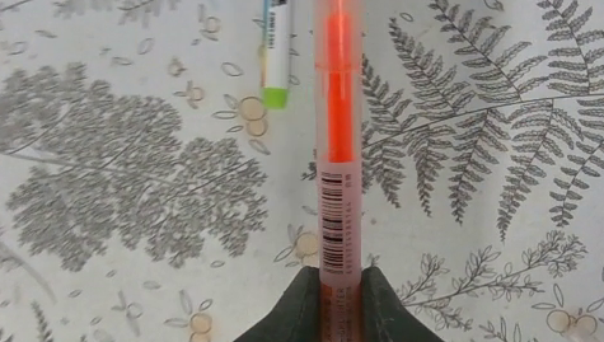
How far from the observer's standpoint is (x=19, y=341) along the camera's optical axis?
262mm

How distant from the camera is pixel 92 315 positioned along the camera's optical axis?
0.253 metres

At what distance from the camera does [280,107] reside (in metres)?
0.223

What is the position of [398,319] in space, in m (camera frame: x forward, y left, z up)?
(0.100, -0.018, -0.028)

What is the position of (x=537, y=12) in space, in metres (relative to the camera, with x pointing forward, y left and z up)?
(0.203, -0.088, 0.059)

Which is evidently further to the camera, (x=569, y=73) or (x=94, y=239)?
(x=94, y=239)

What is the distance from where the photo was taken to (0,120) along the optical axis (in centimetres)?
25.6

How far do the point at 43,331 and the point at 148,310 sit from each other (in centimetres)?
5.4

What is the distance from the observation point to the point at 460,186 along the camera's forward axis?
213 millimetres

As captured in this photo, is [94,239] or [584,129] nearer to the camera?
[584,129]

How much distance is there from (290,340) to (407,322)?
0.88 inches

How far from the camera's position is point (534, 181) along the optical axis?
20.6 cm

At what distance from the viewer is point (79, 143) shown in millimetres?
248

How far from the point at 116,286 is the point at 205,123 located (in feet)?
0.277

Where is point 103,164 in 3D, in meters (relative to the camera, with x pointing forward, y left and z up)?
(0.246, 0.085, 0.002)

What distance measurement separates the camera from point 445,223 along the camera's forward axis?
0.215 meters

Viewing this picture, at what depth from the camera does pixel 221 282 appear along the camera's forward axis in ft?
0.779

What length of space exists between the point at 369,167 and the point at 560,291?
90mm

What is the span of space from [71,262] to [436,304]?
0.163 metres

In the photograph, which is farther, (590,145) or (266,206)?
(266,206)

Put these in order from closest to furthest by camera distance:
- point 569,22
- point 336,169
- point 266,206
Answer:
point 336,169, point 569,22, point 266,206

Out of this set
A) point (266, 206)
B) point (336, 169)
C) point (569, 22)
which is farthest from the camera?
point (266, 206)
